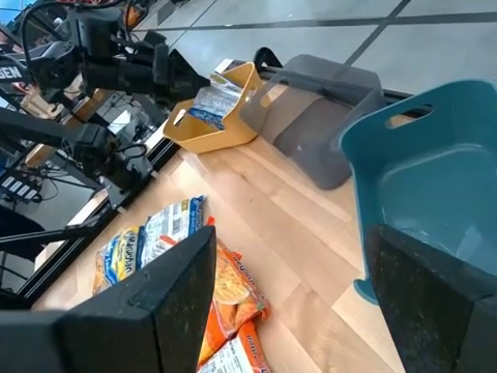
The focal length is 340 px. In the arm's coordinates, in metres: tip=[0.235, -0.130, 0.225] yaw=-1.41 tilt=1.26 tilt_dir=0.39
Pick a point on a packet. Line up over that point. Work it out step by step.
Packet: at (238, 357)
Where the gripper would land: below the image
Offset right in the image: about -0.169 m
Offset up in the image: about 0.063 m
Image right, in the arm's axes = (cos(yaw), sin(yaw)) = (cos(-1.41), sin(-1.41)) = (0.160, -0.987)
Image up, in the arm's axes = (-sin(yaw), cos(yaw)) = (0.987, 0.160)
Move = offset right * image right + offset up * image up = -0.169 * (0.160, -0.987) + 0.063 * (0.987, 0.160) = (0.035, 0.177) m
New position = tip + move = (0.235, -0.130) + (0.035, 0.177) = (0.270, 0.047) m
Distance to move = sqrt(0.035^2 + 0.177^2) = 0.180 m
Lined up already (within 0.02 m)? 0.180 >= 0.02, so no
